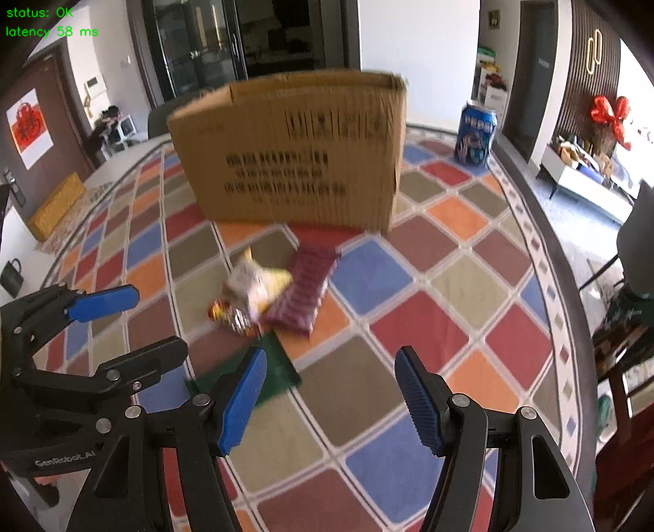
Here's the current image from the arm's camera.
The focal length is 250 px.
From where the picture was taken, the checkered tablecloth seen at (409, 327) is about 20.1 centimetres away.
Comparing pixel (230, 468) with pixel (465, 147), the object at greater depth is pixel (465, 147).
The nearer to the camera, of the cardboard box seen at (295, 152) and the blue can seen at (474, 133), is the cardboard box.
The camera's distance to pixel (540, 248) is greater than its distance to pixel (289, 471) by 10.0 centimetres.
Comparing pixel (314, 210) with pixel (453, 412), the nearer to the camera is pixel (453, 412).
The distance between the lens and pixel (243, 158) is 20.7 centimetres.
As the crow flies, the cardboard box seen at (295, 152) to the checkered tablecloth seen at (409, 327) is 17.8 centimetres.
